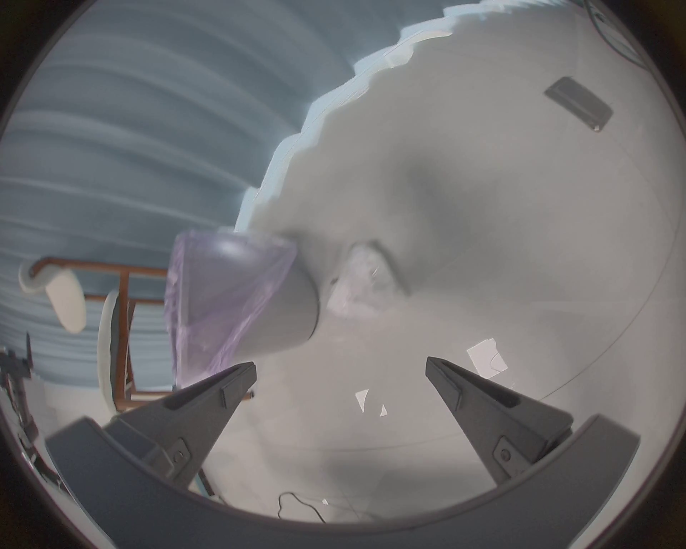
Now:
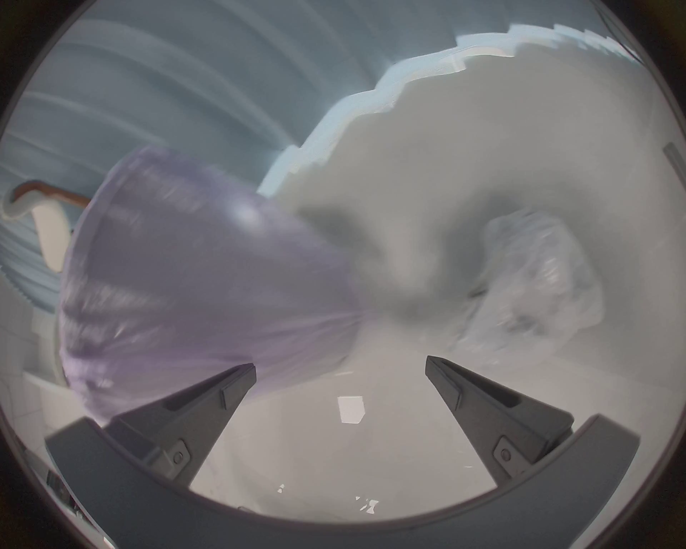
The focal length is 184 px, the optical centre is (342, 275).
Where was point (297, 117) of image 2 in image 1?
[250, 167]
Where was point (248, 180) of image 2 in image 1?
[225, 222]
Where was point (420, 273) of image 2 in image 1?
[341, 256]
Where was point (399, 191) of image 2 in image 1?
[324, 209]
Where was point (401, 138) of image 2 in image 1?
[321, 170]
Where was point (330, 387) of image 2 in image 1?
[311, 343]
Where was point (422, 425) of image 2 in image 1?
[364, 345]
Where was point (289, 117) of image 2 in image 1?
[245, 168]
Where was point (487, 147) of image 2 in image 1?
[370, 164]
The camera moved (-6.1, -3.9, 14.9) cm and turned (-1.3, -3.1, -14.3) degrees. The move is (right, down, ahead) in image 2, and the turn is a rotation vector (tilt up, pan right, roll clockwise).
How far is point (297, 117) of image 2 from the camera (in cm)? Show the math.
Same point in image 1: (250, 167)
Lens distortion: too large to triangulate
Depth by eye ≈ 34.1 cm
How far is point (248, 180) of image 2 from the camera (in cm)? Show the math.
Same point in image 1: (225, 222)
Lens distortion: too large to triangulate
Depth by eye ≈ 44.9 cm
